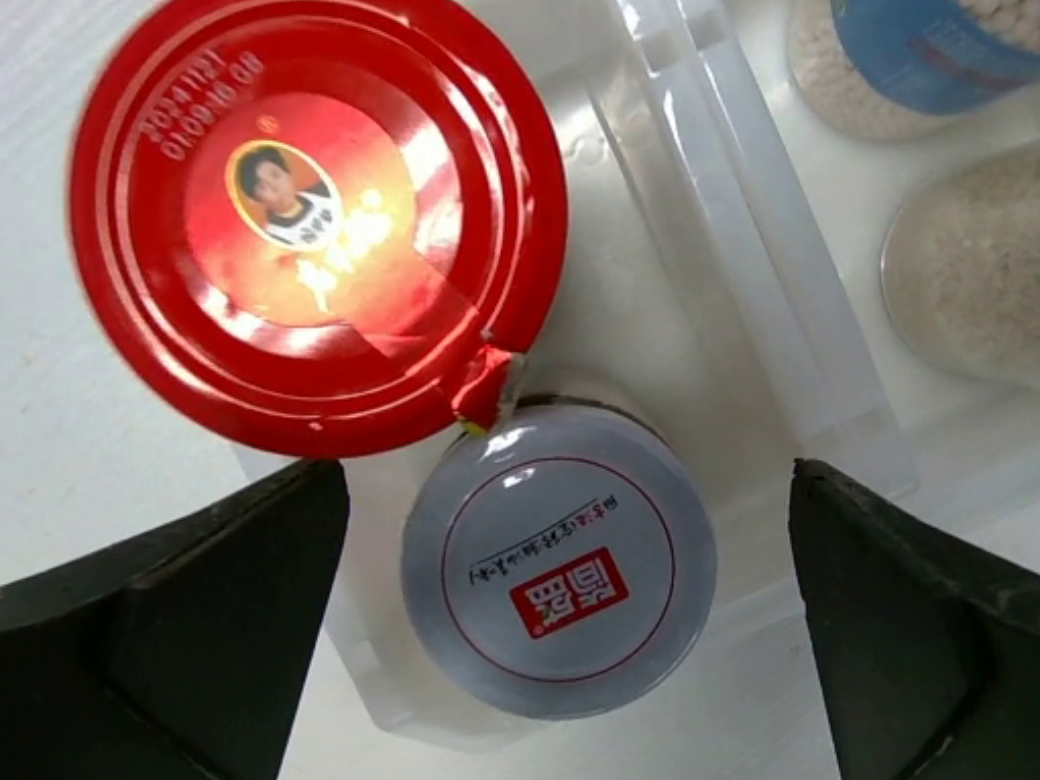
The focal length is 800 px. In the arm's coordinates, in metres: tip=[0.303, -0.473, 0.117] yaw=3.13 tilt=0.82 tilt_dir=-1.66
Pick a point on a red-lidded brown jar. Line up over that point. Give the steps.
Red-lidded brown jar: at (312, 204)
Where the gripper would land: (564, 474)
Error right in the image ≈ -0.033 m
Error up in the image ≈ 0.043 m
Image right, in the arm's axes = (cos(yaw), sin(yaw)) = (cos(3.13), sin(3.13)) = (-1.000, 0.012)
Image up, in the arm's axes = (-sin(yaw), cos(yaw)) = (-0.012, -1.000)
Move = error right × image right + error up × image up = -0.033 × (-1.000, 0.012) + 0.043 × (-0.012, -1.000) = (0.032, -0.043) m
Goal = tip + move = (0.303, -0.473) + (0.032, -0.043) = (0.335, -0.516) m
Length of the move = √(0.032² + (-0.043)²) = 0.054 m
Lined up already (within 0.02 m)? 0.054 ≥ 0.02, so no
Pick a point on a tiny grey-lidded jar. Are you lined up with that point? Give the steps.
Tiny grey-lidded jar: at (556, 556)
Where the gripper would land: (564, 474)
Error right in the image ≈ -0.002 m
Error up in the image ≈ -0.015 m
Image right, in the arm's axes = (cos(yaw), sin(yaw)) = (cos(3.13), sin(3.13)) = (-1.000, 0.012)
Image up, in the arm's axes = (-sin(yaw), cos(yaw)) = (-0.012, -1.000)
Move = error right × image right + error up × image up = -0.002 × (-1.000, 0.012) + (-0.015) × (-0.012, -1.000) = (0.002, 0.015) m
Goal = tip + move = (0.303, -0.473) + (0.002, 0.015) = (0.305, -0.458) m
Length of the move = √(0.002² + 0.015²) = 0.015 m
Lined up (within 0.02 m)? 0.015 < 0.02, so yes
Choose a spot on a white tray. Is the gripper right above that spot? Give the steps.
White tray: at (754, 275)
Where the gripper would land: (564, 474)
Error right in the image ≈ 0.040 m
Error up in the image ≈ 0.037 m
Image right, in the arm's axes = (cos(yaw), sin(yaw)) = (cos(3.13), sin(3.13)) = (-1.000, 0.012)
Image up, in the arm's axes = (-sin(yaw), cos(yaw)) = (-0.012, -1.000)
Move = error right × image right + error up × image up = 0.040 × (-1.000, 0.012) + 0.037 × (-0.012, -1.000) = (-0.040, -0.037) m
Goal = tip + move = (0.303, -0.473) + (-0.040, -0.037) = (0.263, -0.510) m
Length of the move = √((-0.040)² + (-0.037)²) = 0.054 m
Lined up (within 0.02 m)? 0.054 ≥ 0.02, so no
